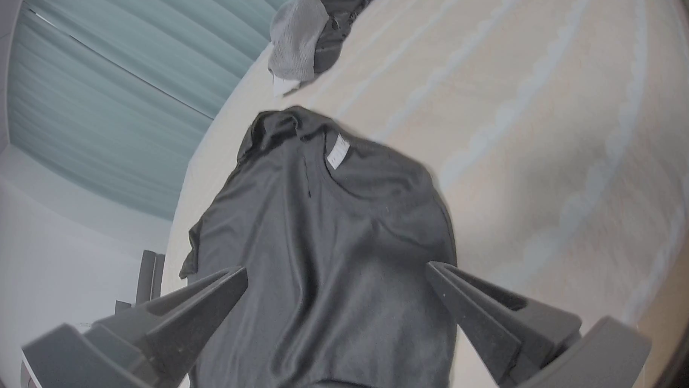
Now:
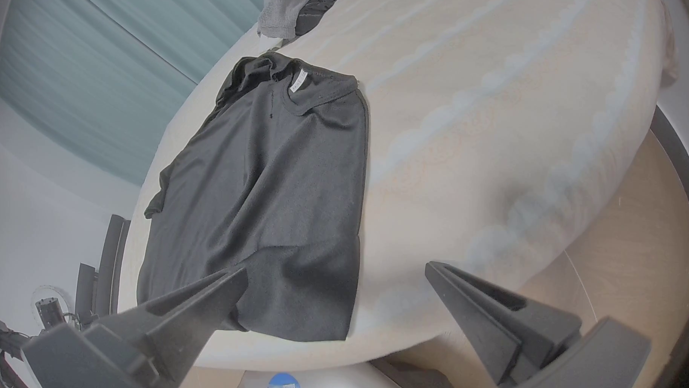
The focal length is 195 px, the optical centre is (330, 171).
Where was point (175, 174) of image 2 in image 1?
[205, 234]
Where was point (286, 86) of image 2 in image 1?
[321, 154]
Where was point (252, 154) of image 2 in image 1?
[298, 252]
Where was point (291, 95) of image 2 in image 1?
[332, 172]
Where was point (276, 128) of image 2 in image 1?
[322, 217]
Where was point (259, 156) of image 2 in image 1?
[307, 253]
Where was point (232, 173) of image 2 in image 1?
[275, 265]
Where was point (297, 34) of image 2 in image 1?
[316, 72]
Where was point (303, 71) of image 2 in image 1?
[343, 140]
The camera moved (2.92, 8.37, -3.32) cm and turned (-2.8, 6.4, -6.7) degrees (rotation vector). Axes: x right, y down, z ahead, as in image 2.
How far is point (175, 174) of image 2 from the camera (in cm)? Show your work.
Same point in image 1: (205, 234)
Lens distortion: too large to triangulate
Depth by eye ≈ 40.0 cm
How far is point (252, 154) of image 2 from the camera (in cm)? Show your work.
Same point in image 1: (298, 252)
Lens distortion: small
Without the rotation = (298, 252) rotated by (2.8, -6.4, 6.7) degrees = (267, 238)
Parallax in y = 238 − 154 = 84 px
Pixels from centre = 238 − 171 = 67 px
Depth = (focal length × move down − pixels from centre × move ahead) / parallax = (195 × 8.37 − 67 × (-3.32)) / 84 = (1632.15 − (-222.44)) / 84 = 1854.59 / 84 = 22.1 cm
